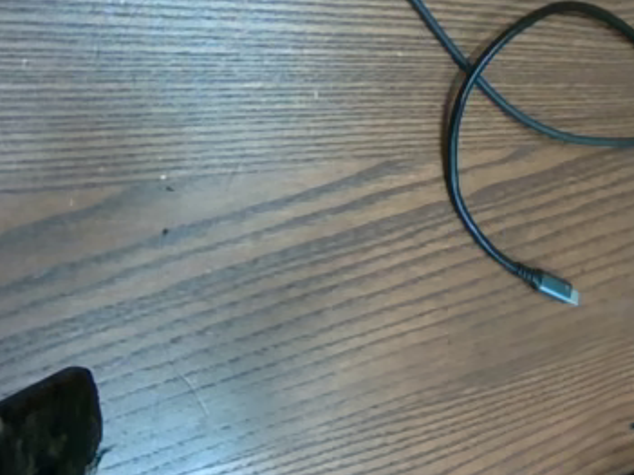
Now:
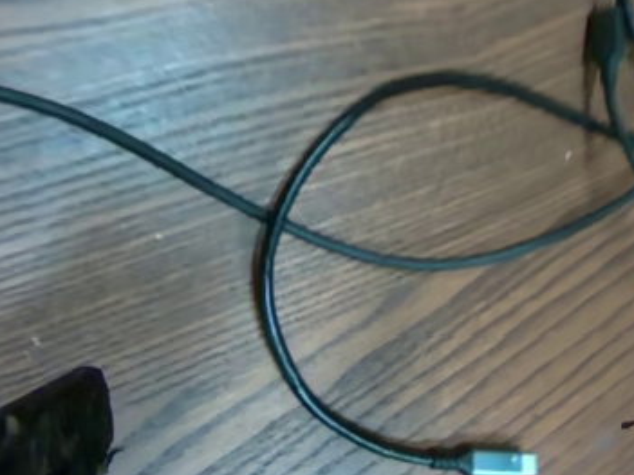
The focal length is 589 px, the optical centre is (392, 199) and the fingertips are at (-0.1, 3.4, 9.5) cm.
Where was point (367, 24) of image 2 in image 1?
out of view
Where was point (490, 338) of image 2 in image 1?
[570, 204]
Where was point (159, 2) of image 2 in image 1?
out of view
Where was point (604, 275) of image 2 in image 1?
out of view
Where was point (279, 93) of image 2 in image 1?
out of view
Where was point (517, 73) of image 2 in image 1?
out of view
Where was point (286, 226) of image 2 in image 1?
[477, 78]
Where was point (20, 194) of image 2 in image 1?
out of view
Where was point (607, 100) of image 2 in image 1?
out of view
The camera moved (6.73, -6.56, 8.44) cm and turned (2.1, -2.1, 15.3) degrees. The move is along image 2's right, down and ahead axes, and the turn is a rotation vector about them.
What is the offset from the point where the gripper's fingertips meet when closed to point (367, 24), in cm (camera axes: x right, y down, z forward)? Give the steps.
Match in image 1: out of view, so can't triangulate
Estimated depth: about 20.6 cm
Right of the camera = (x - centre x) * depth / focal length = (367 - 392) * 20.6 / 589 = -0.9 cm
Down from the camera = (y - centre y) * depth / focal length = (24 - 199) * 20.6 / 589 = -6.1 cm
From the fingertips = (right, down, depth) - fingertips = (-0.9, -6.1, 20.6) - (-0.1, 3.4, 9.5) = (-0.8, -9.5, 11.1) cm
Between the fingers? no
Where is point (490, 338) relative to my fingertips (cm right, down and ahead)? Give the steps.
Match in image 1: (570, 204)
Lens distortion: small
Corrected for the turn = (570, 204) rotated by (-2.1, 2.1, -15.3) degrees = (591, 175)
Shift in y = 175 - 338 = -163 px
Pixels from centre = 175 - 199 = -24 px
Depth = (focal length * move down - pixels from centre * move ahead) / shift = (589 * (-6.56) - (-24) * 8.44) / (-163) = (-3863.84 - (-202.56)) / (-163) = -3661.28 / (-163) = 22.5 cm
Right of the camera = (x - centre x) * depth / focal length = (490 - 392) * 22.5 / 589 = 3.7 cm
Down from the camera = (y - centre y) * depth / focal length = (338 - 199) * 22.5 / 589 = 5.3 cm
From the fingertips = (right, down, depth) - fingertips = (3.7, 5.3, 22.5) - (-0.1, 3.4, 9.5) = (3.8, 1.9, 13.0) cm
Between the fingers? no
